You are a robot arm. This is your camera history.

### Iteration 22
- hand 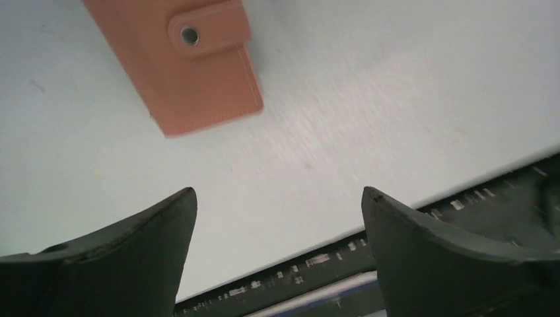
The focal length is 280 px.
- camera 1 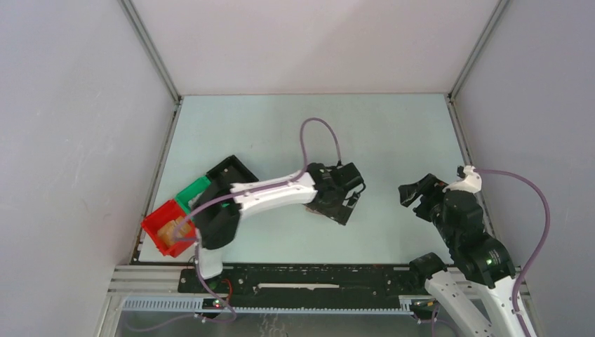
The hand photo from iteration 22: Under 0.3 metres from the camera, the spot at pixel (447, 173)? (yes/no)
yes
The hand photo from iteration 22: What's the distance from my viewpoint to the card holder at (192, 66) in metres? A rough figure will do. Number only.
0.16

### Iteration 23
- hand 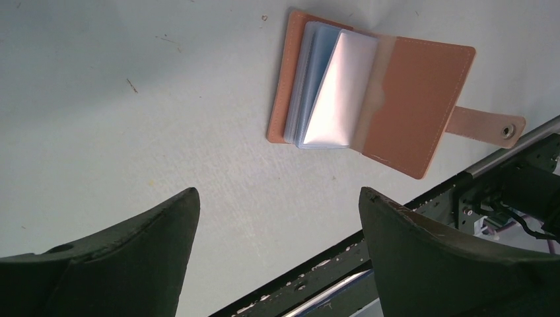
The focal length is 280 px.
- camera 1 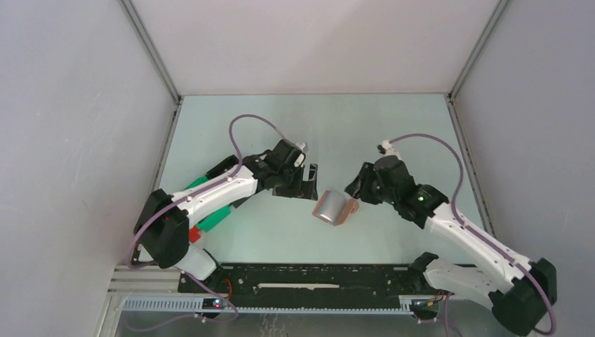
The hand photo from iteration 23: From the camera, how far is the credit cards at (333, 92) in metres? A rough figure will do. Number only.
0.23

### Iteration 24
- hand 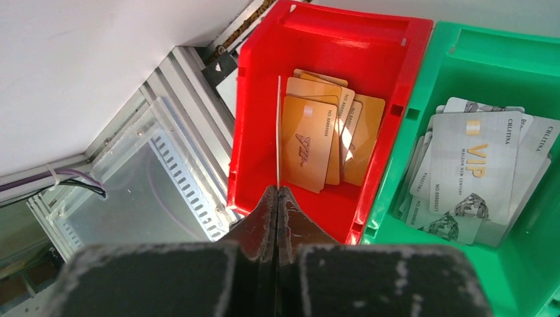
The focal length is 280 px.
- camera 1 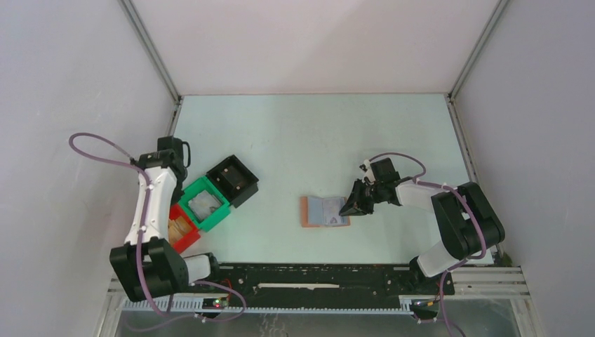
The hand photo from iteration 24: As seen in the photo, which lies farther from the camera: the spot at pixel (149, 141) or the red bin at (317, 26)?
spot at pixel (149, 141)
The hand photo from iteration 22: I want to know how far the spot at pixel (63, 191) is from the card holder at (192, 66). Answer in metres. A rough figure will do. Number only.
0.17
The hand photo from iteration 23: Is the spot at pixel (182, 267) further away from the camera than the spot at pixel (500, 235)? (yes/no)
no
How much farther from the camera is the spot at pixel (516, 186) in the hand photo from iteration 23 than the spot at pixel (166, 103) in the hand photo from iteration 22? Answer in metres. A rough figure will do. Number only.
0.20
